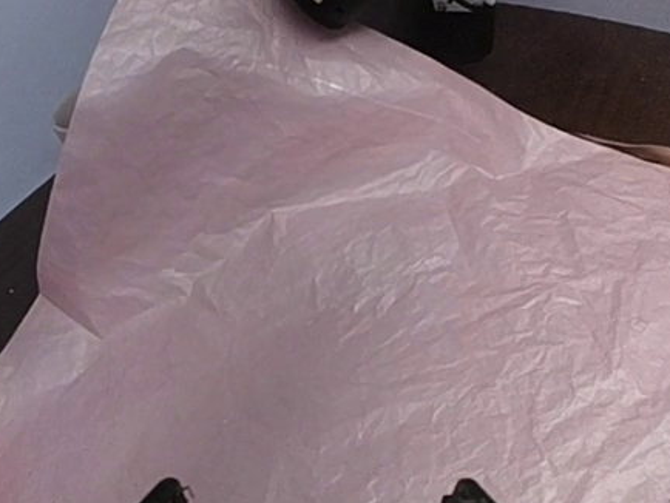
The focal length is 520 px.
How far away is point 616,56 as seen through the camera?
0.444 m

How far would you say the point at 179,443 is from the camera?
26.6 centimetres

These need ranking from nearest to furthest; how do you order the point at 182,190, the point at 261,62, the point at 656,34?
the point at 261,62 < the point at 182,190 < the point at 656,34

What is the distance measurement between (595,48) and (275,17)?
1.206 feet

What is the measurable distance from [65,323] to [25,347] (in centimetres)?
3.5

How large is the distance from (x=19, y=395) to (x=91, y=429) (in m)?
0.071

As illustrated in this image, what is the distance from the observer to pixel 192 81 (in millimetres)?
262

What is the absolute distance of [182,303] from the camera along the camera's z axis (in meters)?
0.330

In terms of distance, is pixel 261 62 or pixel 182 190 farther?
pixel 182 190

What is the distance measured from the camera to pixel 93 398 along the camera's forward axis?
29.8cm

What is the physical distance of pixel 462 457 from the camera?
0.751ft

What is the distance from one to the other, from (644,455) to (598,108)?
296 millimetres

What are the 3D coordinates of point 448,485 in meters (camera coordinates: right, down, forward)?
(0.053, 0.108, 0.221)

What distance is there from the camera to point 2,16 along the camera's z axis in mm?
437

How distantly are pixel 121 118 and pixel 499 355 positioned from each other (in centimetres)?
23.7

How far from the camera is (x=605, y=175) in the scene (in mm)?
325

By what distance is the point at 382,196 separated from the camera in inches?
13.17

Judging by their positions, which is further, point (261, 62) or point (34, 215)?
point (34, 215)

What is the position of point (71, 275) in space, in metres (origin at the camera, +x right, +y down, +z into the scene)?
(-0.168, 0.016, 0.302)

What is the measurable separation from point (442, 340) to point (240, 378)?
4.57 inches

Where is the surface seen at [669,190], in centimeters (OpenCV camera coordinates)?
(23.0, -4.0, 30.6)

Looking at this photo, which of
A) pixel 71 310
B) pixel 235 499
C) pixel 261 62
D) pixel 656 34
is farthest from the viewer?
pixel 656 34
